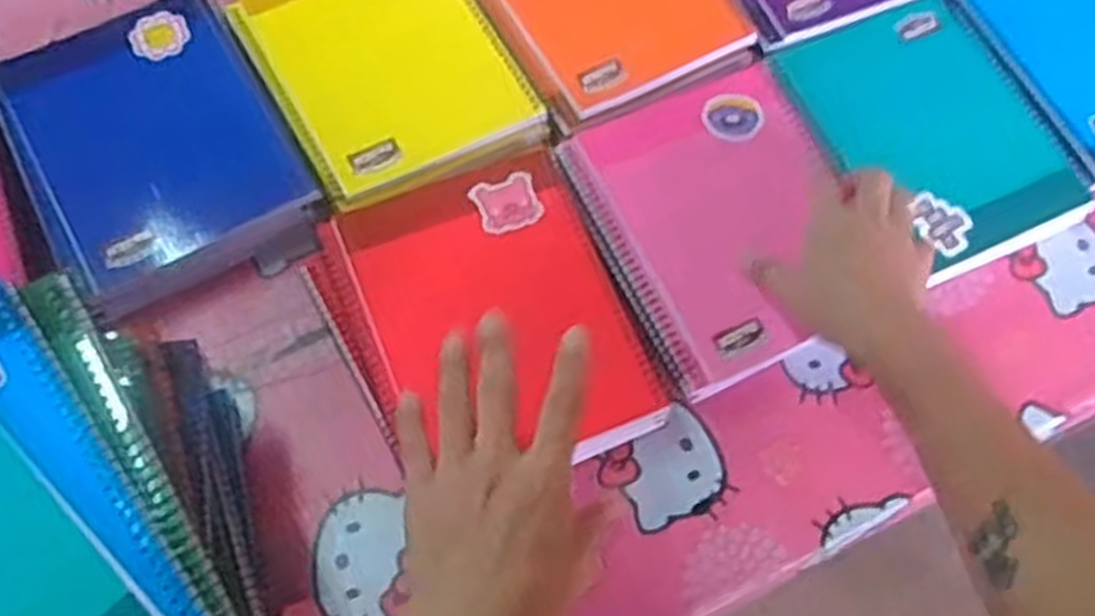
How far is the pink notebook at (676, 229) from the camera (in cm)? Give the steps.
Endpoints: (659, 96), (786, 356)
Actual size ~ 18.8 cm
Size in the image = sqrt((786 - 659)**2 + (356 - 96)**2) = 289 px
Focal length ~ 990 px
Distance = focal length * actual size / size in the image = 990 * 18.8 / 289 = 64.4 cm
